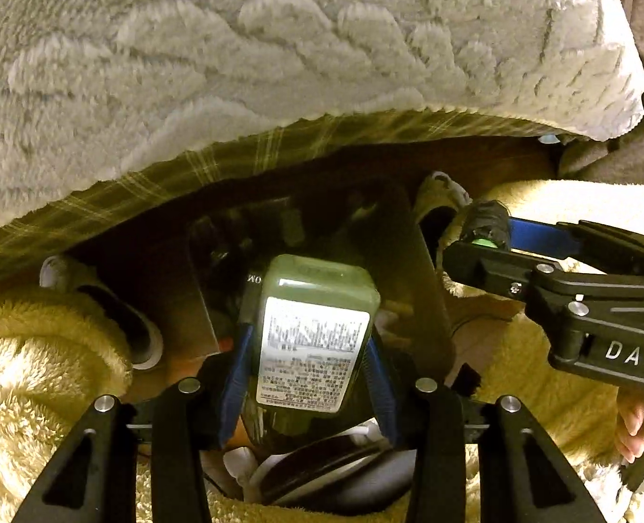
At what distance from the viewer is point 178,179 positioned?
141 mm

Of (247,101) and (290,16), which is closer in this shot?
(290,16)

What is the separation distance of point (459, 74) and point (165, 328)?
44.5 centimetres

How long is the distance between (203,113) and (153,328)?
0.374 meters

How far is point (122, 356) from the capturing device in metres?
0.241

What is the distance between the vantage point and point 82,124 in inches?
2.36

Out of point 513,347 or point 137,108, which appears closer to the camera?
point 137,108

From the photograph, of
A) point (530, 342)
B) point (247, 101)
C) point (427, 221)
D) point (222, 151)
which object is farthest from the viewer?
point (427, 221)

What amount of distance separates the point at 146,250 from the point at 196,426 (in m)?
0.399

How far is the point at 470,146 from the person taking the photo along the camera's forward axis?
58.4 cm

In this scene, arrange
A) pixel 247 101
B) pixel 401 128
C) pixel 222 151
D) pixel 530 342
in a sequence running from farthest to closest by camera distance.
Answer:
pixel 530 342 > pixel 401 128 > pixel 222 151 > pixel 247 101

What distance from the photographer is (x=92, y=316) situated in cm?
21.8

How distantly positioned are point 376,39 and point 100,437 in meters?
0.146

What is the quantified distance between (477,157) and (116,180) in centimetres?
69.4

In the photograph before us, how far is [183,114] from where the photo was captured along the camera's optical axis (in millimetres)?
82

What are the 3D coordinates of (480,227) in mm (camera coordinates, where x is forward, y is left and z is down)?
(122, -74, -16)

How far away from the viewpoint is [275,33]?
0.066 metres

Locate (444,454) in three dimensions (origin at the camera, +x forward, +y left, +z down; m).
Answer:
(0.051, -0.028, 0.043)

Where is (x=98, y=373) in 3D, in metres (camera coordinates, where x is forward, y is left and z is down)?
(0.198, 0.206, 0.106)

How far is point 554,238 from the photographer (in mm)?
125

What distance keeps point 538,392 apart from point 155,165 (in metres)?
0.303

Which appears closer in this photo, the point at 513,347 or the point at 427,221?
the point at 513,347

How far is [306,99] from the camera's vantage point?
0.104 meters
